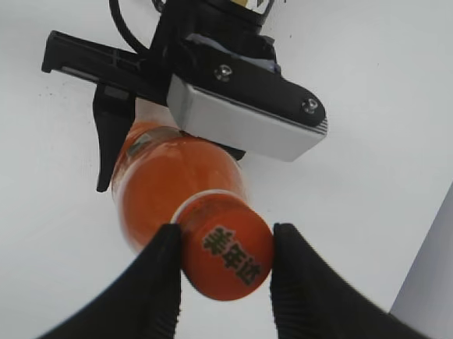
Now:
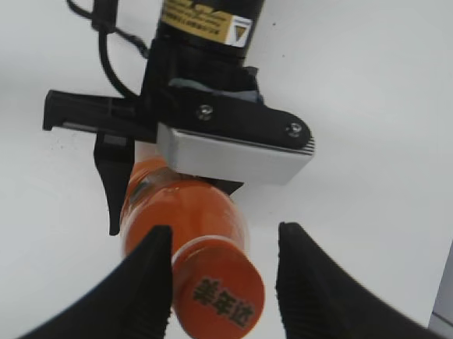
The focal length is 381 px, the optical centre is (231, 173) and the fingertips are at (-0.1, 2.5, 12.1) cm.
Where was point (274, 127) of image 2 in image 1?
[291, 100]
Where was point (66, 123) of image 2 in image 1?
[66, 68]
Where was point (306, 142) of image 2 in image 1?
[320, 120]
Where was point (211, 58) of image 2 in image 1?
[230, 20]
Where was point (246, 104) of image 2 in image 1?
[264, 72]
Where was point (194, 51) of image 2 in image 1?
[213, 10]
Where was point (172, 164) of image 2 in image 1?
[183, 121]
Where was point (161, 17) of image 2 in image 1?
out of view
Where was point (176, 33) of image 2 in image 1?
out of view
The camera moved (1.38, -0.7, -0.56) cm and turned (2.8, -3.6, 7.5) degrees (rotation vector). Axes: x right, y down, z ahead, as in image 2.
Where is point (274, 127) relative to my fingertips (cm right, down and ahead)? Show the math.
In image 1: (291, 100)
Lens distortion: small
Corrected for the turn = (291, 100) rotated by (-2.8, 3.6, -7.5) degrees = (306, 110)
Parallax in x = 306 − 274 = 32 px
Pixels from centre = 306 − 231 = 75 px
Depth = (focal length × move right − pixels from centre × move ahead) ÷ parallax = (381 × 1.38 − 75 × (-0.56)) ÷ 32 = (525.78 − (-42)) ÷ 32 = 567.78 ÷ 32 = 17.7 cm
Right of the camera = (x − centre x) × depth ÷ focal length = (274 − 231) × 17.7 ÷ 381 = 2.0 cm
Down from the camera = (y − centre y) × depth ÷ focal length = (127 − 173) × 17.7 ÷ 381 = -2.1 cm
Offset = (right, down, depth) − fingertips = (2.0, -2.1, 17.7) − (-0.1, 2.5, 12.1) = (2.1, -4.6, 5.6) cm
Would closing now pinch that exact spot? no
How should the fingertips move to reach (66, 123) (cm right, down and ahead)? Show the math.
In image 1: (66, 68)
Lens distortion: small
Corrected for the turn = (66, 68) rotated by (-2.8, 3.6, -7.5) degrees = (85, 110)
Parallax in x = 85 − 66 = 19 px
Pixels from centre = 85 − 231 = -146 px
Depth = (focal length × move right − pixels from centre × move ahead) ÷ parallax = (381 × 1.38 − (-146) × (-0.56)) ÷ 19 = (525.78 − 81.76) ÷ 19 = 444.02 ÷ 19 = 23.4 cm
Right of the camera ≈ -10.0 cm
Down from the camera ≈ -3.0 cm
Offset = (right, down, depth) − fingertips = (-10.0, -3.0, 23.4) − (-0.1, 2.5, 12.1) = (-9.9, -5.5, 11.3) cm
Would closing now pinch that exact spot? no
